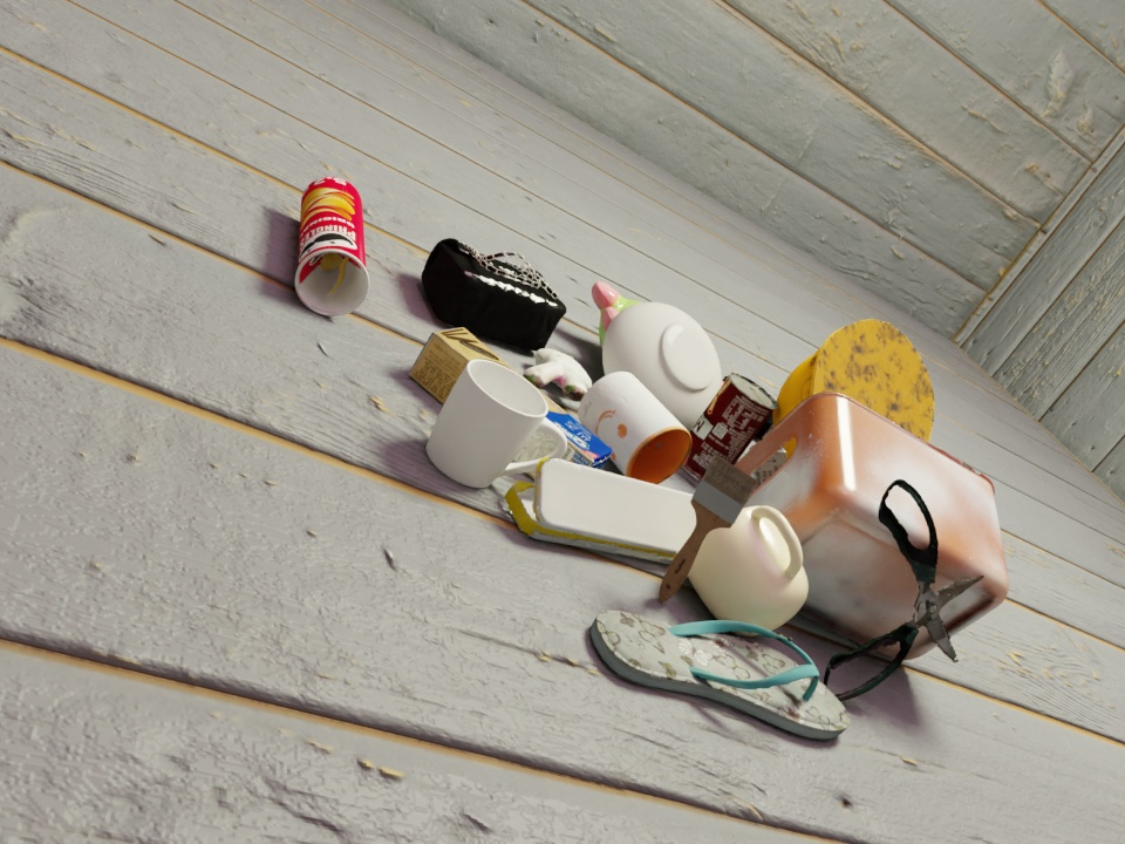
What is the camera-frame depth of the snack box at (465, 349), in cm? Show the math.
Edge pixels: (434, 332), (597, 466)
Physical span across the view ≈ 20.6 cm
Span in the image = √((597 - 434)² + (466 - 332)²) = 211 px
Focal length ≈ 1080 px
Depth = focal length · physical span / span in the image = 1080 · 20.6 / 211 = 105.4 cm
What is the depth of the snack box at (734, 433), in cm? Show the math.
Edge pixels: (757, 383), (695, 481)
Physical span across the view ≈ 13.8 cm
Span in the image = √((757 - 695)² + (481 - 383)²) = 116 px
Depth = focal length · physical span / span in the image = 1080 · 13.8 / 116 = 128.5 cm
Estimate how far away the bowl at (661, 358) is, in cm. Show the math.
Edge pixels: (611, 319), (719, 390)
Physical span across the view ≈ 15.9 cm
Span in the image = √((719 - 611)² + (390 - 319)²) = 129 px
Depth = focal length · physical span / span in the image = 1080 · 15.9 / 129 = 133.1 cm
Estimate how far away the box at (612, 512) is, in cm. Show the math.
Edge pixels: (508, 489), (689, 534)
Physical span across the view ≈ 17.3 cm
Span in the image = √((689 - 508)² + (534 - 489)²) = 187 px
Depth = focal length · physical span / span in the image = 1080 · 17.3 / 187 = 99.9 cm
